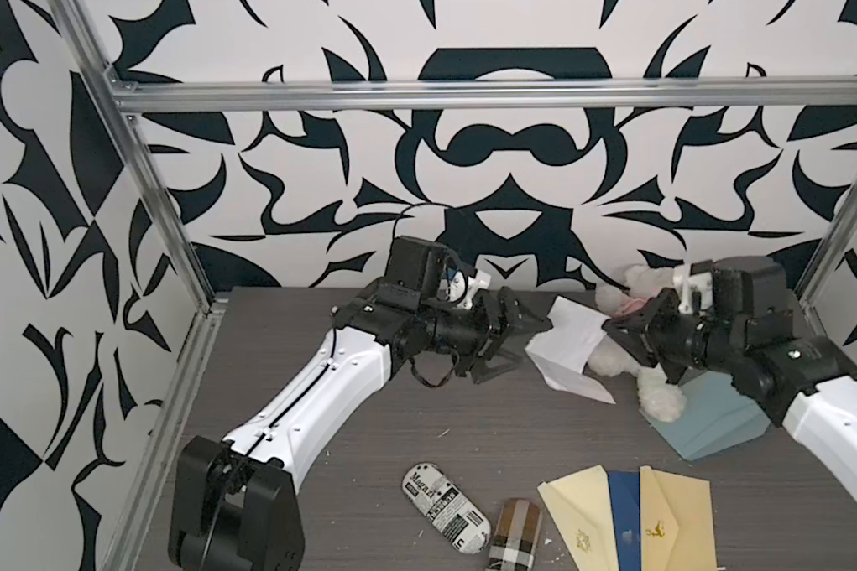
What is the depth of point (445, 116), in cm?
98.7
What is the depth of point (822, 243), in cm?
117.9
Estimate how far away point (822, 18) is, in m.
0.879
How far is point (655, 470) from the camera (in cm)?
97.1
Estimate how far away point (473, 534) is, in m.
0.889
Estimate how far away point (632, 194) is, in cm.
110.4
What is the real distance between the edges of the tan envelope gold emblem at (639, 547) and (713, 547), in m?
0.114
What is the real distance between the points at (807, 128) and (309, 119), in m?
0.779
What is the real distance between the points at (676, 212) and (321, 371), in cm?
79.3
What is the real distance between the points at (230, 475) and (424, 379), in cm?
26.0
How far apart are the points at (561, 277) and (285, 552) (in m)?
0.854
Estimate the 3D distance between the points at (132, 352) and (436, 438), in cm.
49.5
